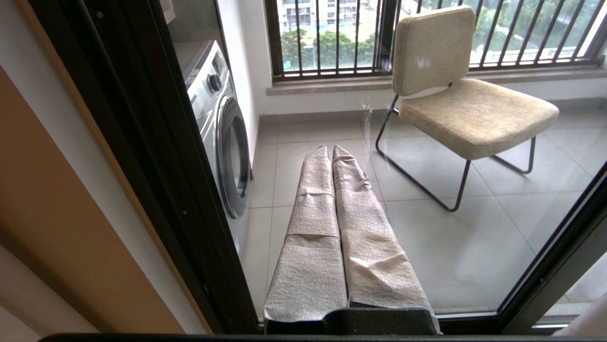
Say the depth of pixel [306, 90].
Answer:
209.6 centimeters
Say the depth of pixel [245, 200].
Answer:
132.9 centimeters
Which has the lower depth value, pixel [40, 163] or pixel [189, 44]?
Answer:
pixel [40, 163]
